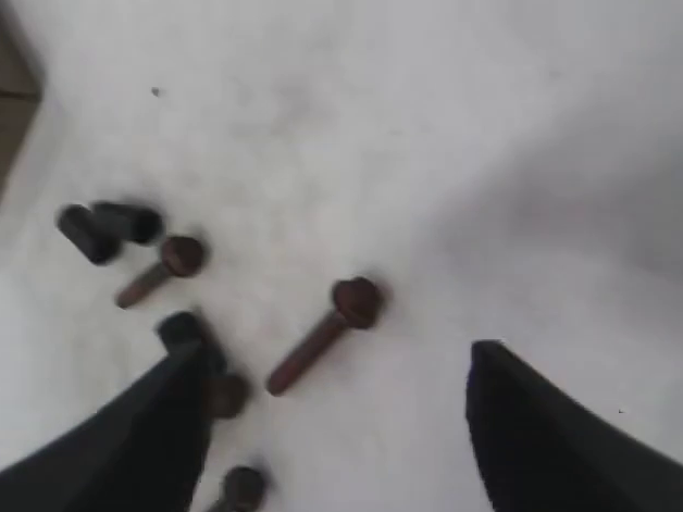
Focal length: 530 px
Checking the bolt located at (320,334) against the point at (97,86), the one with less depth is the bolt located at (320,334).
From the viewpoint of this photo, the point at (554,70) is 15 centimetres away.
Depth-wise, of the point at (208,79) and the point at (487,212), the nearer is the point at (487,212).
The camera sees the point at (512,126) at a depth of 16 centimetres.
